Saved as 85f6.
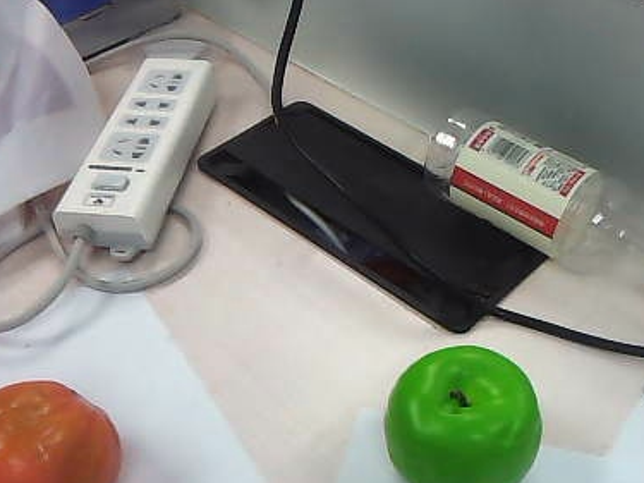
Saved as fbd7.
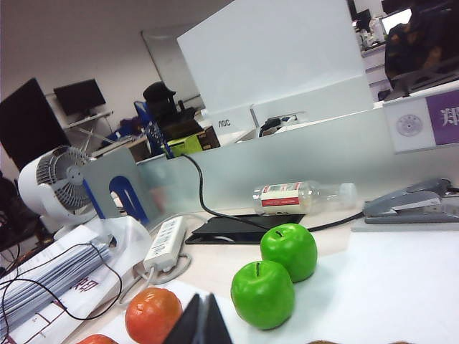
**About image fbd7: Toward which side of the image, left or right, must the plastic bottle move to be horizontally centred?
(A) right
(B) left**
B

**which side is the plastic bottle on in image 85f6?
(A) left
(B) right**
B

